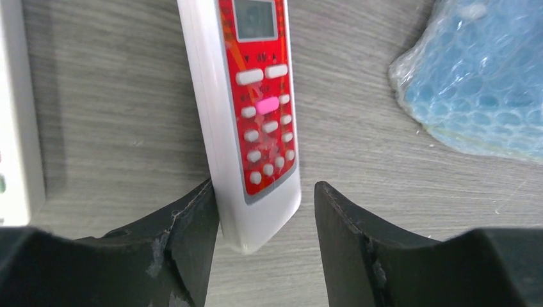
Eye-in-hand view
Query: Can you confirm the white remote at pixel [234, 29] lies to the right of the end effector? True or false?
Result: false
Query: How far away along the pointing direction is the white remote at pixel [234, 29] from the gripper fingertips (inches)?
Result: Around 0.7 inches to go.
